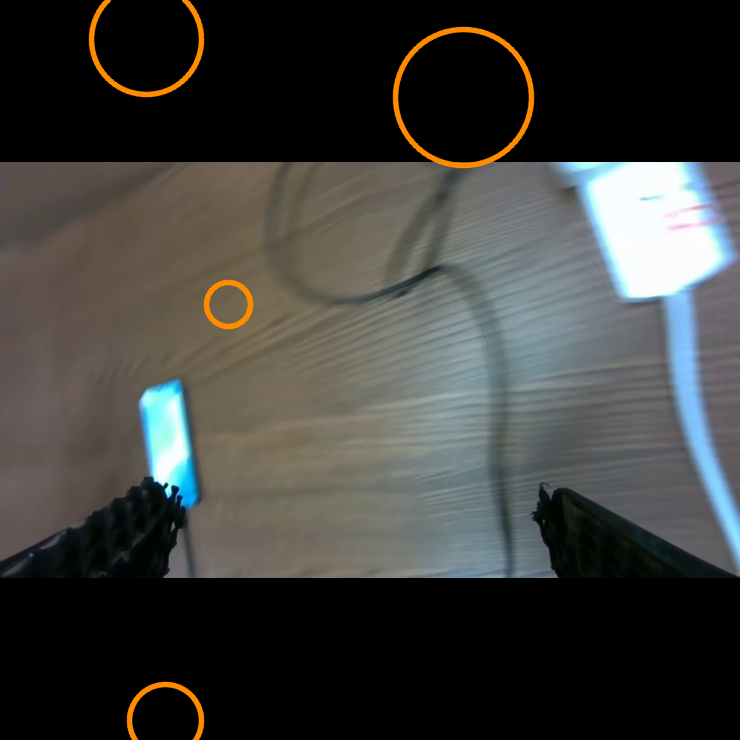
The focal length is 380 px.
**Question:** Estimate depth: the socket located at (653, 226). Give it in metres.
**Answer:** 0.280

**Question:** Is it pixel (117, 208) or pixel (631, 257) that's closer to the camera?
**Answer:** pixel (631, 257)

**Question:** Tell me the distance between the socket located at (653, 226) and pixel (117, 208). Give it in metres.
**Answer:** 0.661

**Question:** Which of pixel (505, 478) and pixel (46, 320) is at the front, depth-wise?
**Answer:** pixel (505, 478)

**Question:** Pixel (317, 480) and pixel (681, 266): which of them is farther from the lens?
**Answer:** pixel (317, 480)

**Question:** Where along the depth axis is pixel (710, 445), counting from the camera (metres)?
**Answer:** 0.283

